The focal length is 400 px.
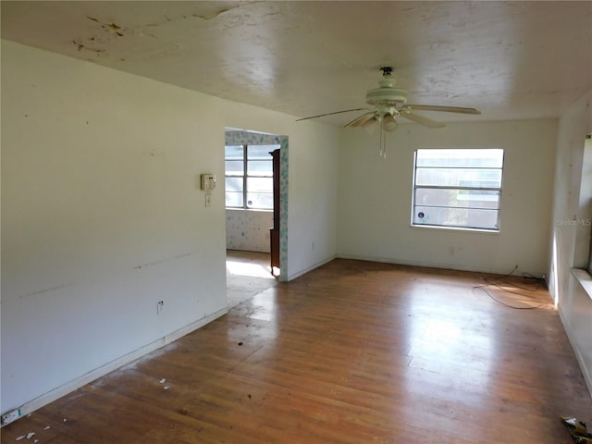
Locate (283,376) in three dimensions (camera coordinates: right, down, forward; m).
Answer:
(-0.09, 1.14, 2.98)

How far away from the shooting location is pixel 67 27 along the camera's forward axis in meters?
2.05

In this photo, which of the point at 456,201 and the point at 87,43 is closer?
the point at 87,43

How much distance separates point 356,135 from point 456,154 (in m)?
1.58

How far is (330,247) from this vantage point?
681cm

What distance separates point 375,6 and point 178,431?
246cm

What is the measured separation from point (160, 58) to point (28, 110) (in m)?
0.84

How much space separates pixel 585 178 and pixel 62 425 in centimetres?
448

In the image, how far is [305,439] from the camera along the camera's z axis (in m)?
2.28

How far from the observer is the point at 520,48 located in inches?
90.8

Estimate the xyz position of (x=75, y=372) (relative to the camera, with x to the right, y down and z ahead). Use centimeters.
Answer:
(-152, 103, 278)

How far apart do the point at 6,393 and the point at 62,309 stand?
0.55 m

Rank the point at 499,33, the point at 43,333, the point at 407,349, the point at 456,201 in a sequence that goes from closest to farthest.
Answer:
the point at 499,33 < the point at 43,333 < the point at 407,349 < the point at 456,201

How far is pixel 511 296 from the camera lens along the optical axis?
493cm

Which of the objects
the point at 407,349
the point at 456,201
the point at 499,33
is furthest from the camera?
the point at 456,201

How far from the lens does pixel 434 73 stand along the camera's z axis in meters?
2.94

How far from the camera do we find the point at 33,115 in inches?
95.5

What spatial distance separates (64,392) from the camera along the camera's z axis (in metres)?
2.71

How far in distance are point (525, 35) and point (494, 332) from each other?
2.73 meters

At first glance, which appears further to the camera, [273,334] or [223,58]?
[273,334]

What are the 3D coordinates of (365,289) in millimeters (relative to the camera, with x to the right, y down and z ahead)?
(896, 872, 5176)

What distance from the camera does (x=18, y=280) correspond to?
2.39 meters
